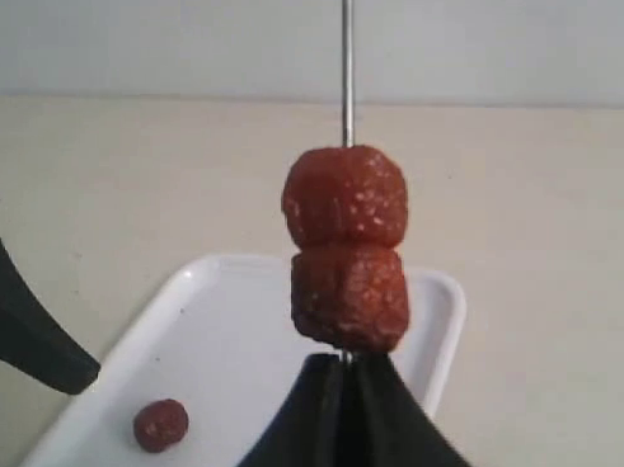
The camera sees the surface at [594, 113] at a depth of 43 centimeters.
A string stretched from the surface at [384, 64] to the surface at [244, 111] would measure 15 centimeters.
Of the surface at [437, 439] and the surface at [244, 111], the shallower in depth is the surface at [437, 439].
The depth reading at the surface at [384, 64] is 50 centimeters.
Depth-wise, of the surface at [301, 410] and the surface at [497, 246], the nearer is the surface at [301, 410].
